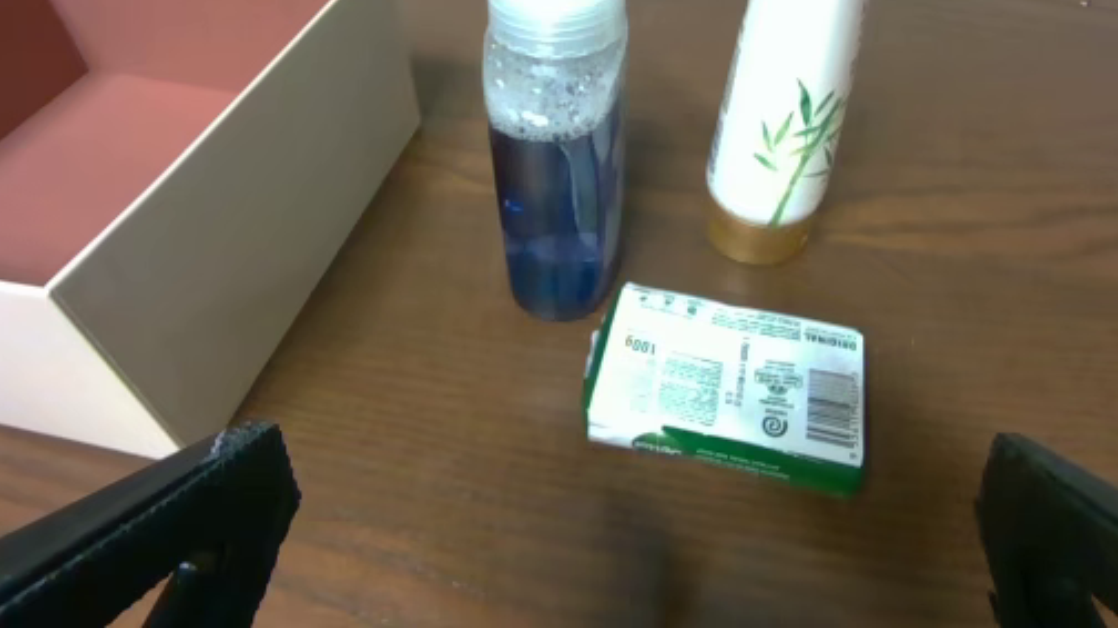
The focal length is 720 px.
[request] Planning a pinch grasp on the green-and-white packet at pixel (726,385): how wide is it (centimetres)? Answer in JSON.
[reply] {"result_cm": 5.4}
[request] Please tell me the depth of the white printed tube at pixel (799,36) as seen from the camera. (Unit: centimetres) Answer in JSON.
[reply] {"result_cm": 23.1}
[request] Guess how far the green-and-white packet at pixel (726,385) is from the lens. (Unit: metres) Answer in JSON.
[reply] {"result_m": 0.233}
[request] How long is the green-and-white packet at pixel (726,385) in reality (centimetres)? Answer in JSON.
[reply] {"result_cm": 8.8}
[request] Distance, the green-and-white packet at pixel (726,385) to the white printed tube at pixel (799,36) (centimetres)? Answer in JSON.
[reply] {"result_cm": 11.5}
